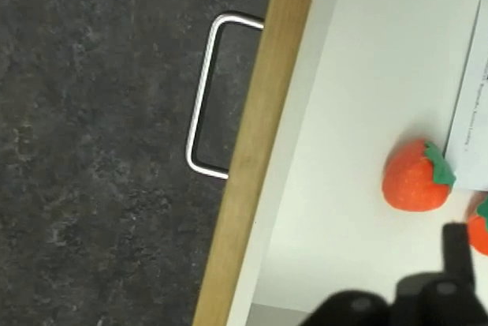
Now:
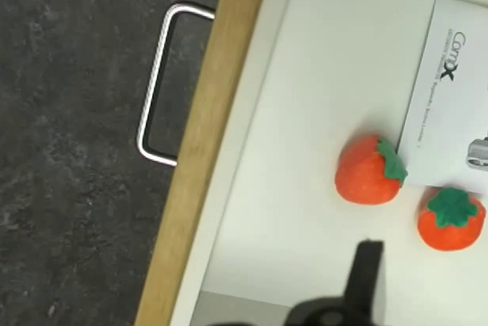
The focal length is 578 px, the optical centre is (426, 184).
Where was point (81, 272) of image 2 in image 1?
[127, 286]
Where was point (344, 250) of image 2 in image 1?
[393, 259]
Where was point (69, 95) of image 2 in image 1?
[112, 113]
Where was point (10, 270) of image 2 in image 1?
[60, 286]
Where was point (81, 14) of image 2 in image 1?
[121, 33]
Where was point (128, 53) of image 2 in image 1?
[167, 69]
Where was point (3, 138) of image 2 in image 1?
[50, 157]
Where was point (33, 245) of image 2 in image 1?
[81, 260]
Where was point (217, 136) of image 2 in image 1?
[268, 146]
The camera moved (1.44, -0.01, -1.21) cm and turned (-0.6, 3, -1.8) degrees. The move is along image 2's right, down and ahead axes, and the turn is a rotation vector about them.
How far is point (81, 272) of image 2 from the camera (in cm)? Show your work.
Same point in image 1: (127, 286)
Lens distortion: small
Without the rotation = (127, 286) rotated by (0.6, -3, 1.8) degrees = (85, 272)
Parallax in x = 85 - 81 = 4 px, too small to triangulate
Depth by eye ≈ 121.6 cm
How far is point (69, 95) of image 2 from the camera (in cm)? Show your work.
Same point in image 1: (112, 113)
Lens distortion: small
Without the rotation = (112, 113) rotated by (0.6, -3, 1.8) degrees = (74, 94)
Parallax in x = 74 - 69 = 5 px, too small to triangulate
Depth by eye ≈ 105.9 cm
